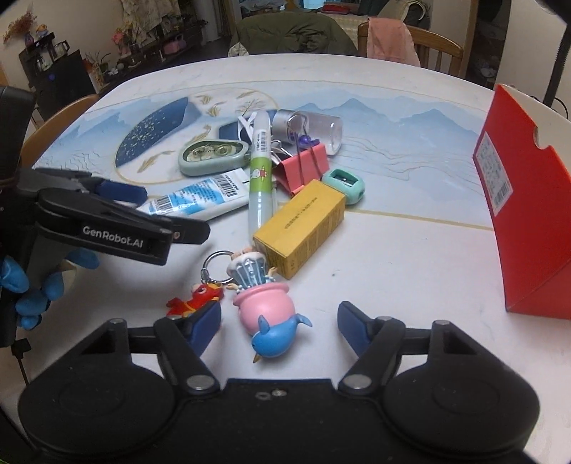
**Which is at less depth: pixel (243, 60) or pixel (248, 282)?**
pixel (248, 282)

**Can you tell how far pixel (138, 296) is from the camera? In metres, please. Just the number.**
0.194

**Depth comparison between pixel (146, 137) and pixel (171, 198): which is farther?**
pixel (146, 137)

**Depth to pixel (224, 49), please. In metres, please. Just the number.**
3.002

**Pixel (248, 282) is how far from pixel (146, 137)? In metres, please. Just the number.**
0.304

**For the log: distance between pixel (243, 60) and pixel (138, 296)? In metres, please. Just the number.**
0.548

